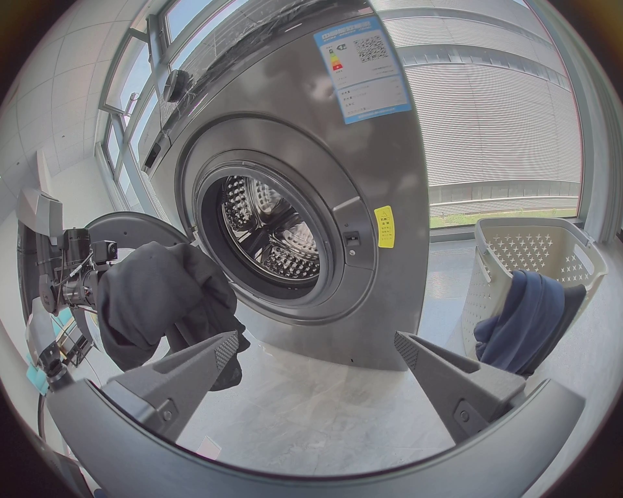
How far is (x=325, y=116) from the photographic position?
146 mm

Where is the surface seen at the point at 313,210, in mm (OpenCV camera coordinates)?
(3, -51, 221)

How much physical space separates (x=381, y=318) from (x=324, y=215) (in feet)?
0.71

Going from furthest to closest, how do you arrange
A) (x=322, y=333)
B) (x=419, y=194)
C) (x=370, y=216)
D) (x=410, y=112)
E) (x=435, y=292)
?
1. (x=435, y=292)
2. (x=322, y=333)
3. (x=370, y=216)
4. (x=419, y=194)
5. (x=410, y=112)

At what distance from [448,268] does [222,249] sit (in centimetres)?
91.5

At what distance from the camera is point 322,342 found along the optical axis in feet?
1.39

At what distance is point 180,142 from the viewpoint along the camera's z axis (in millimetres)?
224

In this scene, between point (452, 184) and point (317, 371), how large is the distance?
3.586 ft

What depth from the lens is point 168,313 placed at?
0.14 meters

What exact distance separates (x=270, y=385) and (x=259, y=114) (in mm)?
722

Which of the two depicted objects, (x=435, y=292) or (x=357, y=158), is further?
(x=435, y=292)

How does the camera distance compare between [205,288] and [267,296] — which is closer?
[205,288]

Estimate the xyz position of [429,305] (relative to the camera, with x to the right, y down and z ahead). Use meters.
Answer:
(0.456, 0.219, 0.552)

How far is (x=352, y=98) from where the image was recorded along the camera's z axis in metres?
0.13

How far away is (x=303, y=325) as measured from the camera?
40.0 cm

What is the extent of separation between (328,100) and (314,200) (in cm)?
12.0

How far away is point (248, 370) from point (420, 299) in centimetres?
66.6

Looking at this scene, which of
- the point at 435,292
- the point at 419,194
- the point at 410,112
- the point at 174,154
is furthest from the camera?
the point at 435,292

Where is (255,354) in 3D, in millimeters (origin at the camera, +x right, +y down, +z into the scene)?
(-234, 441, 613)

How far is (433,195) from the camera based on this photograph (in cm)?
78.8

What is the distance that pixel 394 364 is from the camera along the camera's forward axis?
0.38m

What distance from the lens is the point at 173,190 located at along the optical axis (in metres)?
0.31

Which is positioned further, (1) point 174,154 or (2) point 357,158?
(1) point 174,154
